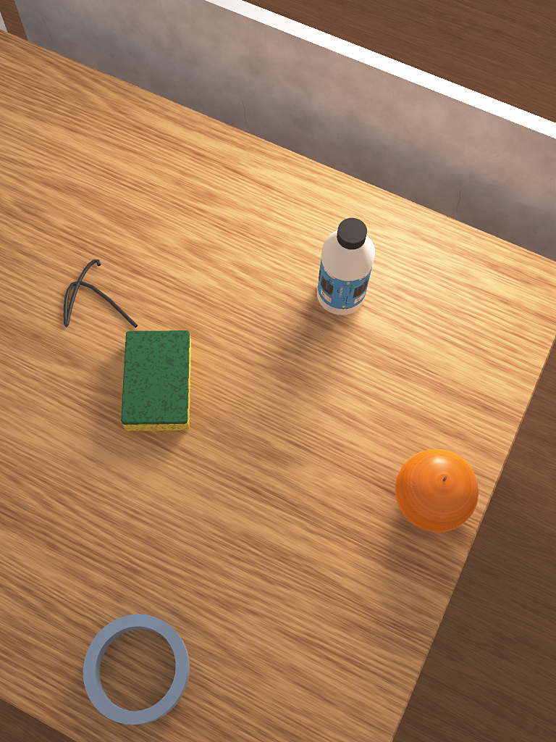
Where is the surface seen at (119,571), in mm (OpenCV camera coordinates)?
(-161, 203, 862)

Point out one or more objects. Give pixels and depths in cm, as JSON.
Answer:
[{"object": "sponge", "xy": [156, 380], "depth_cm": 91.3}]

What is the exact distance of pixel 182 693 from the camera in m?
0.806

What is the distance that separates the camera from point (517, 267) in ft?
3.303

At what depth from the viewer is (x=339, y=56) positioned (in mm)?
973

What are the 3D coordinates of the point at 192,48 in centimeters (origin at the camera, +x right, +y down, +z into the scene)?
(-10.8, -41.1, 108.1)

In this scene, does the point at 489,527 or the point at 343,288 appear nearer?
the point at 343,288

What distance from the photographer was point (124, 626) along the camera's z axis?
0.818m

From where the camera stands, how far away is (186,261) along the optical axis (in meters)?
1.002

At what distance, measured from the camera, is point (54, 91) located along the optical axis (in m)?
1.096

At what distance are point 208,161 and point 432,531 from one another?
0.530m

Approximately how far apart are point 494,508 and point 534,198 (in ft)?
2.862

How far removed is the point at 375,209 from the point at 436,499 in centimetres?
38.7

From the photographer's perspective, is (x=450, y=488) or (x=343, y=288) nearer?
(x=450, y=488)

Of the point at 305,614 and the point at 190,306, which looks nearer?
the point at 305,614

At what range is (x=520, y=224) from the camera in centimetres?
108.0

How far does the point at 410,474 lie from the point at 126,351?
13.08 inches

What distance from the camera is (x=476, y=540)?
1.708m
